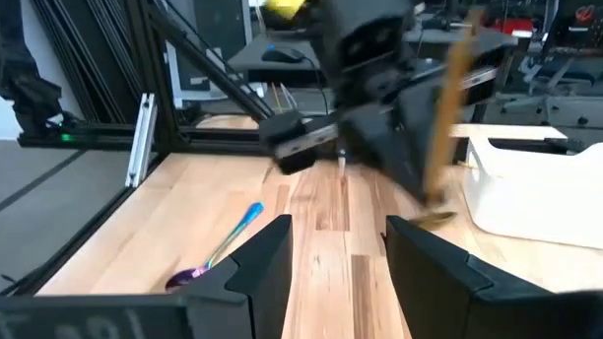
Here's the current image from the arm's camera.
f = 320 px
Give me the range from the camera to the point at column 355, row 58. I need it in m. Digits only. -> 0.218
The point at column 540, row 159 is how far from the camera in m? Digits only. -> 0.446
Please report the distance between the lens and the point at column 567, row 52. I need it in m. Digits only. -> 1.747
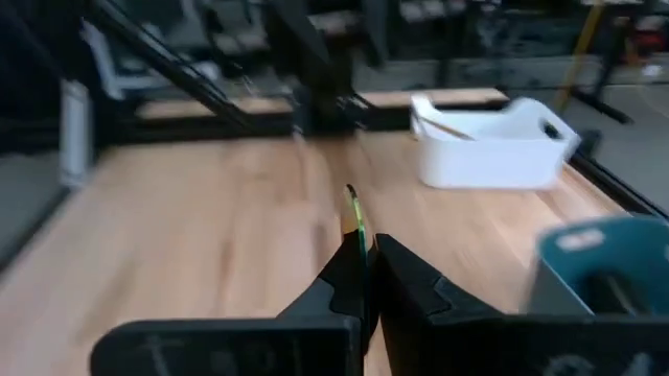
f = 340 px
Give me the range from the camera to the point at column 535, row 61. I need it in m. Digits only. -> 3.238
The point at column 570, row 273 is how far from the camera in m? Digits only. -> 0.325
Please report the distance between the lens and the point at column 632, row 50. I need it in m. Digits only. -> 3.316
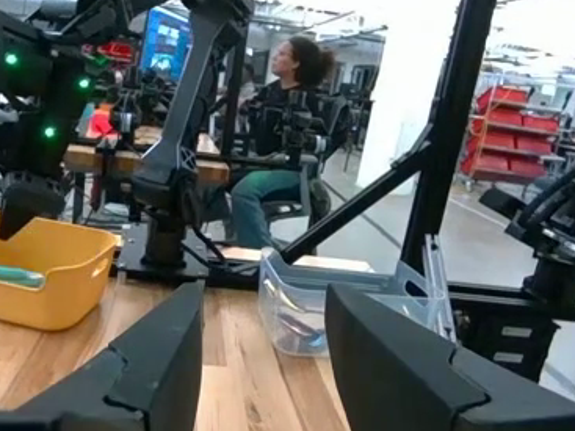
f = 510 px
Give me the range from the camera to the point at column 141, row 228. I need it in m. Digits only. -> 0.827
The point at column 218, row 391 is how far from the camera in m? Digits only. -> 0.478
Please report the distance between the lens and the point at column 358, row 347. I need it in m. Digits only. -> 0.089
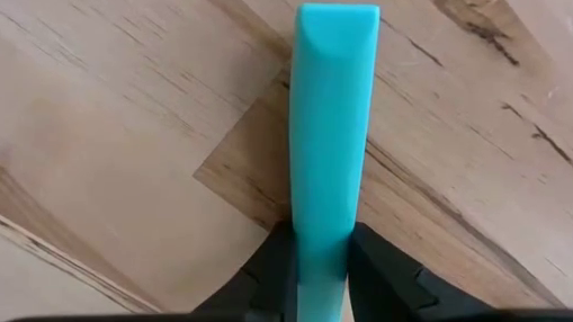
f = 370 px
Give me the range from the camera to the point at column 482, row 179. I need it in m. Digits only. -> 0.099
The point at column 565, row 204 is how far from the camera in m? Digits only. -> 0.104
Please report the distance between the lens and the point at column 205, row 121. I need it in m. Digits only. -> 0.087
